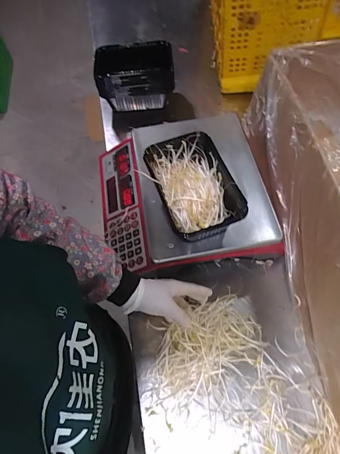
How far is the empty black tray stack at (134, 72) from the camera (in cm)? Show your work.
Edge pixels: (93, 76), (174, 76)
Real size ≈ 19.9 cm
Size in pixels = 174 - 93 = 81 px
Focal length ≈ 320 px
Distance = focal length · real size / size in pixels = 320 · 19.9 / 81 = 78.6 cm
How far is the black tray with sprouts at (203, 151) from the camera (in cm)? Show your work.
Edge pixels: (177, 136), (217, 234)
Real size ≈ 17.3 cm
Size in pixels = √((217 - 177)² + (234 - 136)²) = 106 px
Distance = focal length · real size / size in pixels = 320 · 17.3 / 106 = 52.2 cm
